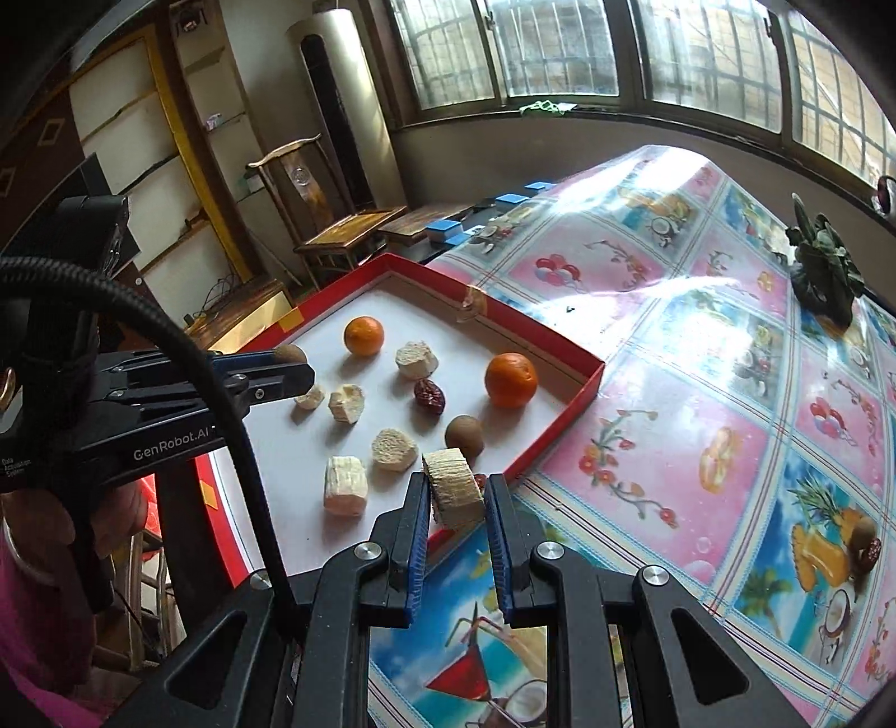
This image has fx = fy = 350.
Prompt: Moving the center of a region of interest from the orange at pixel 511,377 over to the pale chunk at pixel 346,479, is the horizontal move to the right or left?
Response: left

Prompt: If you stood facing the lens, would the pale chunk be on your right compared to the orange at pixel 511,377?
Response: yes

